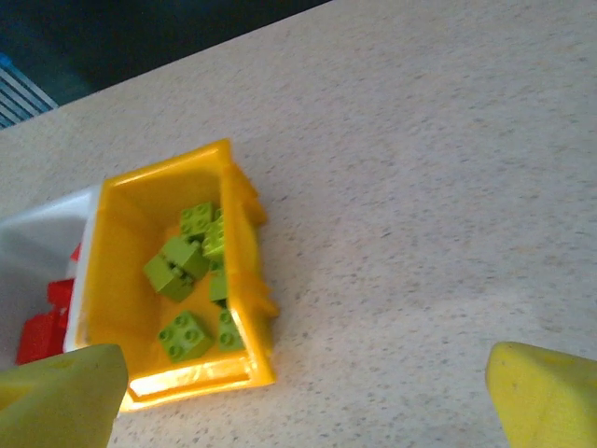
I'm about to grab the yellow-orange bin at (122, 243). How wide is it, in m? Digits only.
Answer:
0.129
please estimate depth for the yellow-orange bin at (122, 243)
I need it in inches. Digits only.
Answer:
11.8
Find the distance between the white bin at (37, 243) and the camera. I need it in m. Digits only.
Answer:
0.355
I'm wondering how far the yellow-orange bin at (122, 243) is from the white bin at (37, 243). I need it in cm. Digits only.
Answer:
12.4
